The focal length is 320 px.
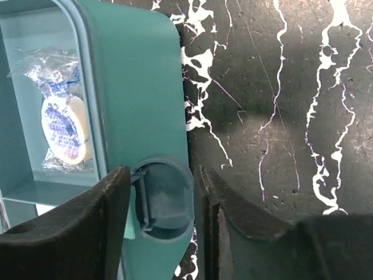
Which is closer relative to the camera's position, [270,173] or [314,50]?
[314,50]

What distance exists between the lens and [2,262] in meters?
0.044

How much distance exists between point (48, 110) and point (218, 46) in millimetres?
135

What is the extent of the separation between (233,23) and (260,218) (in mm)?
181

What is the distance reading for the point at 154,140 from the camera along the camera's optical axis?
0.205 metres

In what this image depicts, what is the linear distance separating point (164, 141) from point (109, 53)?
0.273 feet

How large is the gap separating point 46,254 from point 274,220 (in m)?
0.054

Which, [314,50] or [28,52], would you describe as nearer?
[28,52]

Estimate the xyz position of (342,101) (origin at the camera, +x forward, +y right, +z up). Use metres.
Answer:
(0.220, 0.108, 0.027)

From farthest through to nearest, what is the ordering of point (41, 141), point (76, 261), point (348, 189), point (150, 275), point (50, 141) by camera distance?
point (348, 189), point (150, 275), point (41, 141), point (50, 141), point (76, 261)

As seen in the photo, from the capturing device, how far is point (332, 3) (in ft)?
0.669

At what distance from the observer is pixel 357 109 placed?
219 mm

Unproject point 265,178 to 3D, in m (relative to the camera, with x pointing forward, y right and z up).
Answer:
(0.256, 0.064, -0.031)

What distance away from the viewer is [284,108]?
235 millimetres

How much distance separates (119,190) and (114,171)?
0.47 inches

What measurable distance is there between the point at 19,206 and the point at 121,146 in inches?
3.35

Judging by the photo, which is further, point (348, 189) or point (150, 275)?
point (348, 189)

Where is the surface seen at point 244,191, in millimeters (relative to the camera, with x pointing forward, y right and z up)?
(266, 49, -43)

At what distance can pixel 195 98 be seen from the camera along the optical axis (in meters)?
0.255

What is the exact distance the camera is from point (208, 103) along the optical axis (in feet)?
0.831

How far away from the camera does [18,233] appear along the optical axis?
0.225 ft

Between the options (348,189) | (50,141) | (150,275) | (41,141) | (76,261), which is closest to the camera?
(76,261)

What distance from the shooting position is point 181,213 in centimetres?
18.3
